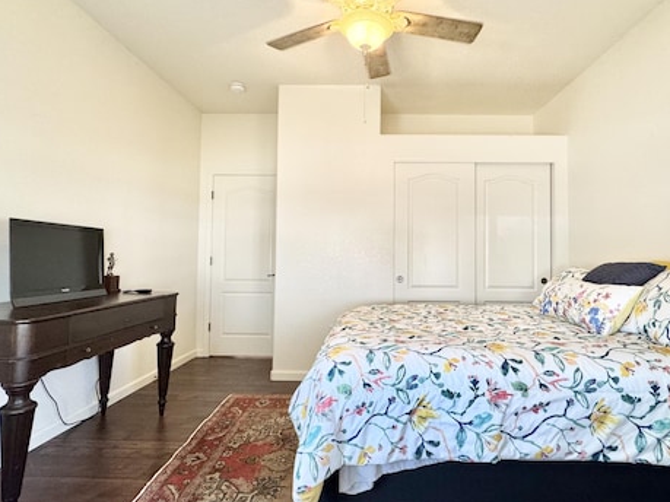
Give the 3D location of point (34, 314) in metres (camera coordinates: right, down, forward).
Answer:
(-1.24, 0.26, 1.73)

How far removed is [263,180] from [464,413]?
11.4 ft

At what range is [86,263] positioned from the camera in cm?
246

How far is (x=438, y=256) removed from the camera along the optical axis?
3416 mm

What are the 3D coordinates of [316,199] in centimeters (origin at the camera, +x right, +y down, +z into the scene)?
(-15, -47, 347)

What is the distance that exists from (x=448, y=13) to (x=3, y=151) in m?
2.61

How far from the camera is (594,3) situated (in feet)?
7.04

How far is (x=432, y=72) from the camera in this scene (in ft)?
10.1

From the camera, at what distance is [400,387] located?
4.34 feet

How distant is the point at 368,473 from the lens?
4.48 ft

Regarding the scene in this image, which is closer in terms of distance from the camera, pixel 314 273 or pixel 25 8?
pixel 25 8

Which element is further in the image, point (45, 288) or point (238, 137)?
point (238, 137)

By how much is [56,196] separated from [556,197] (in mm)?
3780

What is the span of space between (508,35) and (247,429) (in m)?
3.13

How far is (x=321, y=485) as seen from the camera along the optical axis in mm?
1312

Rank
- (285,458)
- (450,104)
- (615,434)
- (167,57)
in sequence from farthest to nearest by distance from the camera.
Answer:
(450,104)
(167,57)
(285,458)
(615,434)

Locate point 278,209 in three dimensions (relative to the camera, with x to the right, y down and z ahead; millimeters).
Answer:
(-489, -377, 3487)

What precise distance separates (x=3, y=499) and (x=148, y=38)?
276 centimetres

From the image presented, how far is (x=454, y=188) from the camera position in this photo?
341cm

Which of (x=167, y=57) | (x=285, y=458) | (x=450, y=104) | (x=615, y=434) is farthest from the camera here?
(x=450, y=104)

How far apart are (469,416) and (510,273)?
7.94ft

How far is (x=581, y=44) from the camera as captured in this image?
258 centimetres

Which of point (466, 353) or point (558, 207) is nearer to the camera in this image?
point (466, 353)
